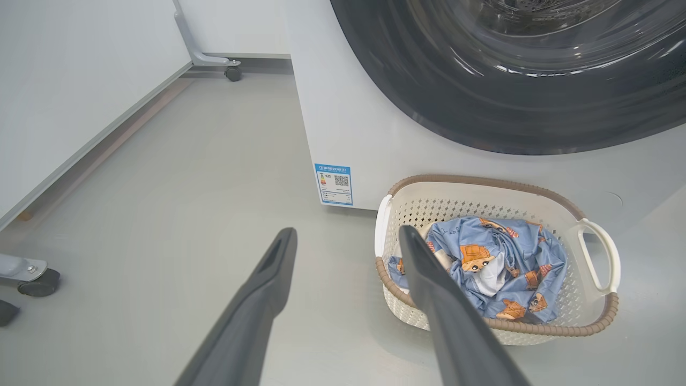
### How far away does the white panel at <81, 81> sit from the point where this was shot? Answer in cm. Roughly is fine. Just the number.
60

### The washing machine door at <483, 102> and the blue label sticker at <334, 184>: which one is nearer to the camera?
washing machine door

### Which sits in front relative to the camera, the spot at pixel <79, 27> or the spot at pixel <588, 264>?
spot at pixel <588, 264>

### The white panel at <81, 81> is how far from the spot at pixel <409, 41>? Answer in cm. Roughly is fine. Just the number.
78

### does the spot at pixel <602, 311> exceed 10 cm in distance from the camera
Write 1 for yes and 0 for no.
1

